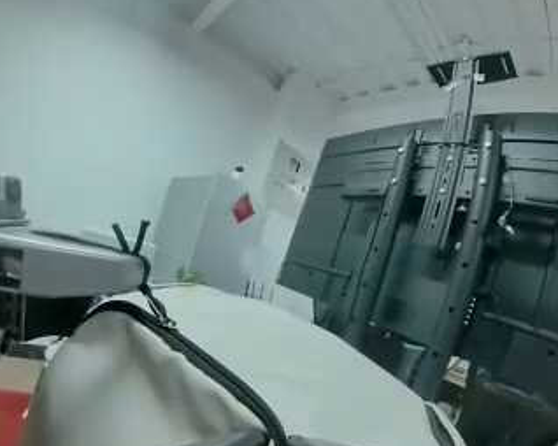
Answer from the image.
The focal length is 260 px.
<question>Would the spot at (74, 162) be farther from the viewpoint than the spot at (493, 402)?</question>
<answer>yes</answer>
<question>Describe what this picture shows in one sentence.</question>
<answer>A pale fabric bag-like item with a black zipper fills the foreground of a white-walled room, with the back of a large dark panel hanging from a ceiling mount on the right.</answer>
<question>Can you tell how far the zipper track located at (234, 390) is from the camera?</question>
<answer>The camera is 4.4 inches from the zipper track located at (234, 390).</answer>
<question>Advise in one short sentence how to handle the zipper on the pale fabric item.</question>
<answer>Hold the fabric steady and pull the cord smoothly along the track without snagging the cloth.</answer>
<question>How far is the spot at (320, 74) from me, looking through this camera?</question>
<answer>I'd estimate 101.3 inches.</answer>
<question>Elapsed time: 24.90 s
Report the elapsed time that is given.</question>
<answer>24.90 s</answer>
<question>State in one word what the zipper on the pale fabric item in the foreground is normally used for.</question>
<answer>Fastening</answer>
